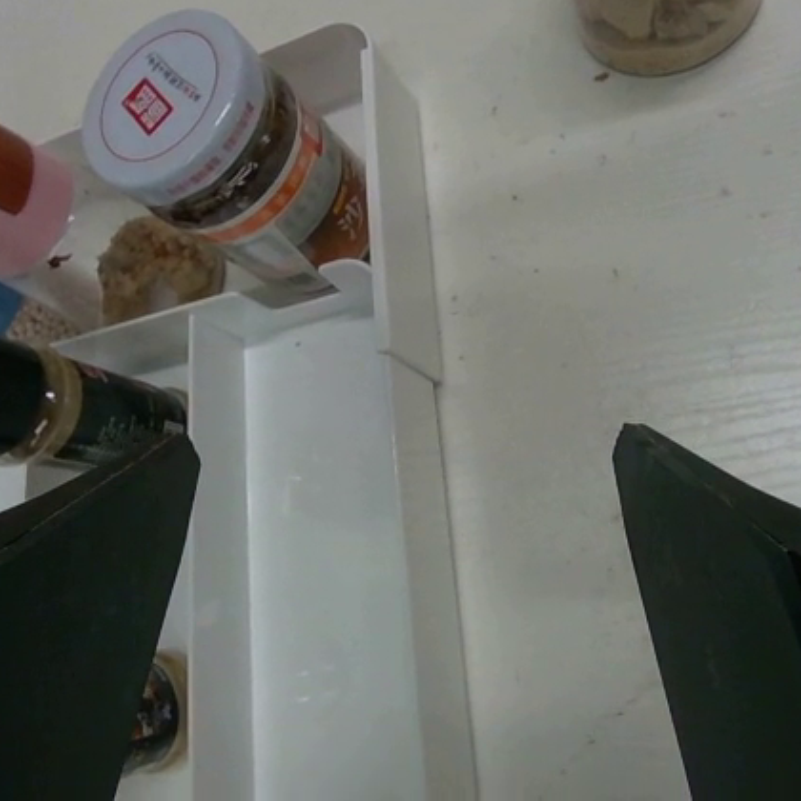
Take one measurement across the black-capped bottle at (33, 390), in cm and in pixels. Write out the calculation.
Actual size ≈ 3.5 cm
Edges: (26, 463), (38, 349)
Apparent size = √((38 − 26)² + (463 − 349)²) = 115 px
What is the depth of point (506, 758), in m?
0.22
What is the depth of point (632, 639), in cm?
22.0
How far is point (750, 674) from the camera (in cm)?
8.6
